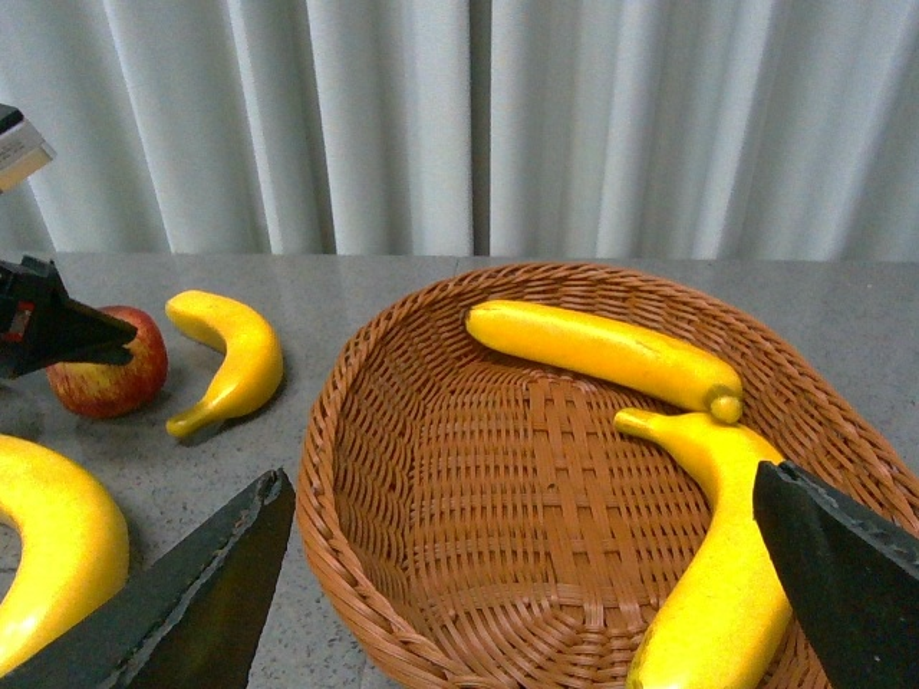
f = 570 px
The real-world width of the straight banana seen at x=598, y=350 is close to 3.9 centimetres.
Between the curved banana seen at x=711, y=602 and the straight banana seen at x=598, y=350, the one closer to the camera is the curved banana.
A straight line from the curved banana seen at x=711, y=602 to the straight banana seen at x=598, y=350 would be 18.6 centimetres long.
